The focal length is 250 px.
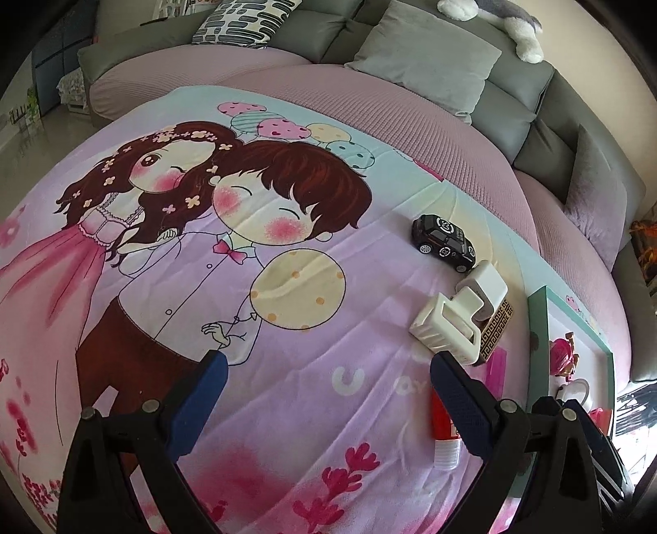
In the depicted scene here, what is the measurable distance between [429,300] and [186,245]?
0.630 feet

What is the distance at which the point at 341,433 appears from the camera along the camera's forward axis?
0.130 metres

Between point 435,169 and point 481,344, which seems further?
point 435,169

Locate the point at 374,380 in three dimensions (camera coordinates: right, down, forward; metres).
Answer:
(0.030, 0.063, 0.152)

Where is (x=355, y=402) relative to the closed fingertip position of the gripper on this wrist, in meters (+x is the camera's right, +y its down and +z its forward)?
(0.018, 0.039, 0.011)

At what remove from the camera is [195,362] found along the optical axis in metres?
0.128

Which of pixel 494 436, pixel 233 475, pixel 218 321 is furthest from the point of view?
pixel 218 321

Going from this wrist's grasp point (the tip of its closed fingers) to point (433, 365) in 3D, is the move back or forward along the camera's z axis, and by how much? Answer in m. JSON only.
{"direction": "back", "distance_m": 0.023}

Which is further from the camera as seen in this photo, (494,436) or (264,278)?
(264,278)

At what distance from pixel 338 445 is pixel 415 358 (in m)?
0.081

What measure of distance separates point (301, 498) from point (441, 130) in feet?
2.003

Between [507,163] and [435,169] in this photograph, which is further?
[507,163]

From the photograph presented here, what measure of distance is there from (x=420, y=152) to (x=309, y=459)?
41.9 cm

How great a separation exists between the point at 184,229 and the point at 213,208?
0.094 feet

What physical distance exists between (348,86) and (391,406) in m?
0.593

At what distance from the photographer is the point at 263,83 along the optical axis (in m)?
0.368

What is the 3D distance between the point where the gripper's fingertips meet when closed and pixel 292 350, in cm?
2.9

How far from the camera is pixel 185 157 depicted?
19.5 centimetres

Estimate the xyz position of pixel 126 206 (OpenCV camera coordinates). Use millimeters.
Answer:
(-174, -66, 159)

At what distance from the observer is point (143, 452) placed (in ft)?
0.140

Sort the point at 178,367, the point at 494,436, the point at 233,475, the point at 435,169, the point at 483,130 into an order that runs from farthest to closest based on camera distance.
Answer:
the point at 483,130 → the point at 435,169 → the point at 178,367 → the point at 233,475 → the point at 494,436

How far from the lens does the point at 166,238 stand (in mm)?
160

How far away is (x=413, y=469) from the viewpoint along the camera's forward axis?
0.413ft

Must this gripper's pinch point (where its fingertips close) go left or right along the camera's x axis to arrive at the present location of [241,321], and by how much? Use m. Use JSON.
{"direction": "left", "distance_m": 0.053}

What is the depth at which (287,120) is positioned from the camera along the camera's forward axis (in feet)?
0.886

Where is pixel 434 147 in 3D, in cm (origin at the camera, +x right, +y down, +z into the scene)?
(18.8, -23.9, 37.0)

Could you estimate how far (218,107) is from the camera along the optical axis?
0.255m
